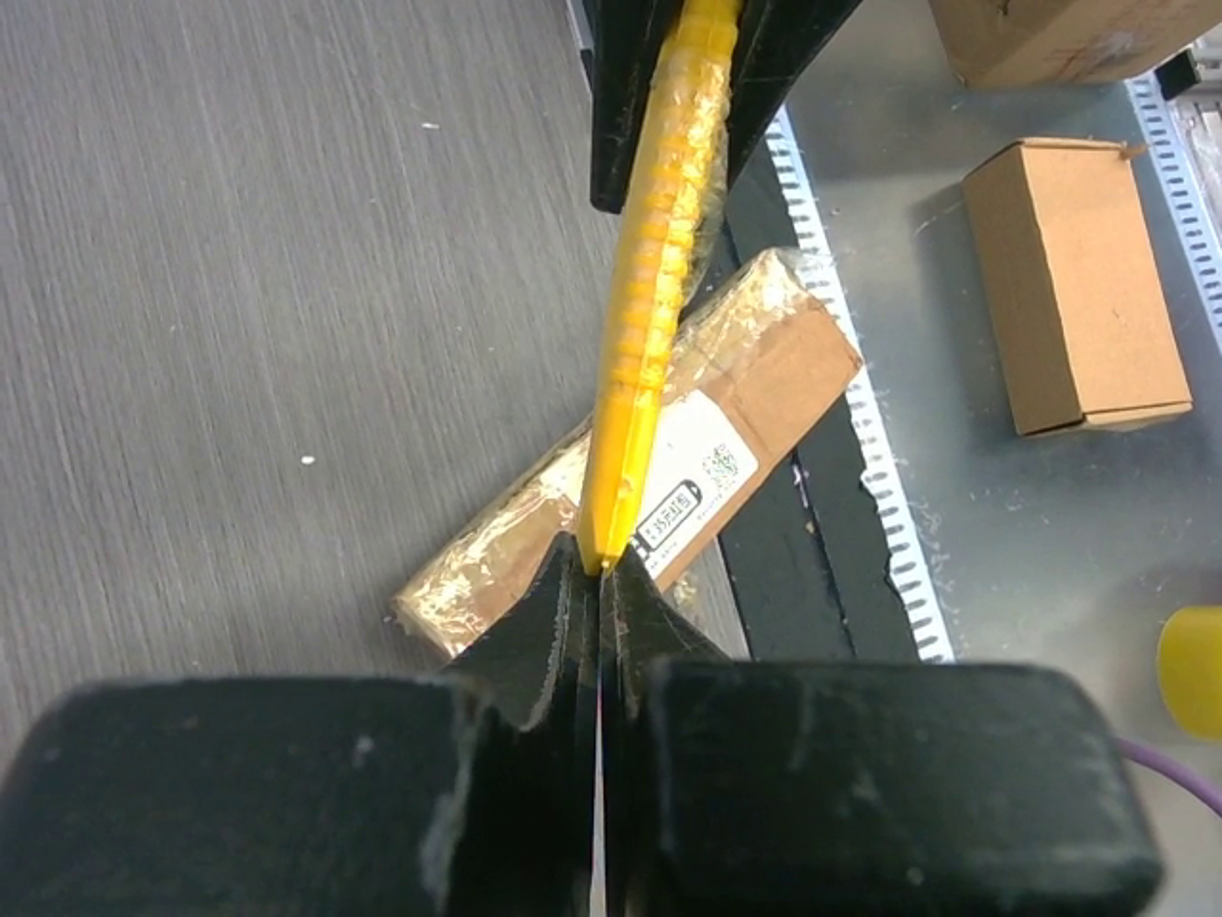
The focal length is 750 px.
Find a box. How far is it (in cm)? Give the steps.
Position in the image: (1054, 209)
Edge pixels: (1040, 139), (1106, 426)
Size in pixels = √((1106 − 1040)² + (426 − 139)²) = 294 px
Actual size ≈ 18.5 cm
Distance from the camera = focal length × actual size ÷ size in pixels = 750 × 18.5 ÷ 294 = 47.2 cm
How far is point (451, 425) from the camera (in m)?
0.365
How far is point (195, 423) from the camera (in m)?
0.327
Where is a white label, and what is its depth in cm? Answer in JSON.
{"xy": [701, 463], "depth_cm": 31.8}
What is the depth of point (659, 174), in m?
0.099
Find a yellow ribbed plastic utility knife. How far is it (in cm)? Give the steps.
Position in the image: (676, 182)
Edge pixels: (613, 276), (686, 291)
Size in pixels = √((686 − 613)² + (291 − 276)²) = 75 px
Actual size ≈ 1.0 cm
Distance from the camera = focal length × actual size ÷ size in pixels = 750 × 1.0 ÷ 75 = 10.0 cm
